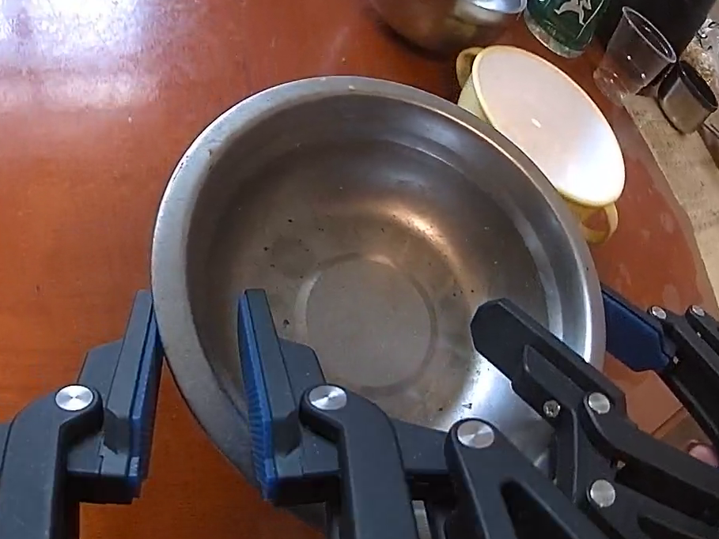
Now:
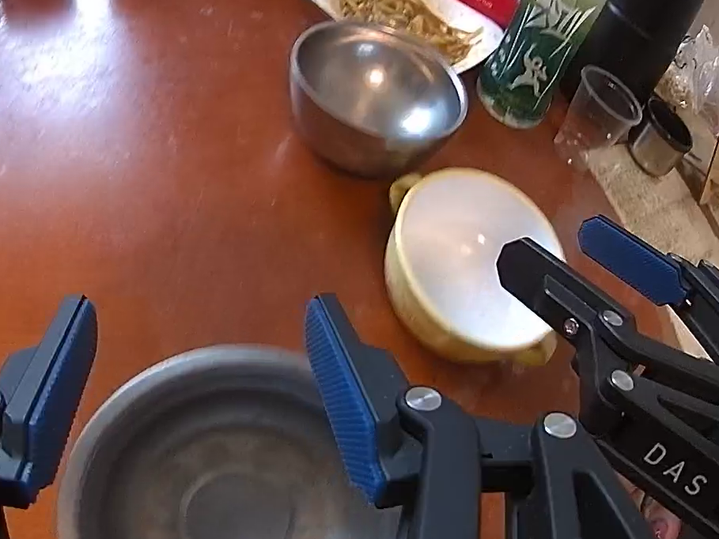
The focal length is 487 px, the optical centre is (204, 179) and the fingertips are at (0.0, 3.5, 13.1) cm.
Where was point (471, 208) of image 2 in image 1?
[533, 88]
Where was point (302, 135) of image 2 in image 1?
[371, 8]
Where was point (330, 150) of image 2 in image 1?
[400, 17]
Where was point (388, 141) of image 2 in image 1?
[458, 8]
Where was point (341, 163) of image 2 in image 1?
[408, 35]
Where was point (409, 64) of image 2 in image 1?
out of view
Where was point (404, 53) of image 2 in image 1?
out of view
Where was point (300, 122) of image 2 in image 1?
out of view
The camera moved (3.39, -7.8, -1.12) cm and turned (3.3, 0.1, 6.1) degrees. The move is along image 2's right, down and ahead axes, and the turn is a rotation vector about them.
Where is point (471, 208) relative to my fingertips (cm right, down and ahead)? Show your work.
In image 1: (533, 88)
Lens distortion: too large to triangulate
Depth by eye ~ 26.5 cm
Right of the camera ~ 16.3 cm
Down from the camera ~ 1.8 cm
Offset = (right, down, depth) - fingertips = (16.3, 1.8, 26.5) - (0.0, 3.5, 13.1) = (16.3, -1.7, 13.4) cm
Is that point where the fingertips would close? no
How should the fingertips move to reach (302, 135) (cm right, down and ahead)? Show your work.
In image 1: (371, 8)
Lens distortion: too large to triangulate
Depth by eye ~ 30.8 cm
Right of the camera = (x - centre x) * depth / focal length = (302 - 204) * 30.8 / 487 = 6.2 cm
Down from the camera = (y - centre y) * depth / focal length = (135 - 179) * 30.8 / 487 = -2.8 cm
Offset = (right, down, depth) - fingertips = (6.2, -2.8, 30.8) - (0.0, 3.5, 13.1) = (6.2, -6.3, 17.7) cm
Is that point where the fingertips would close? no
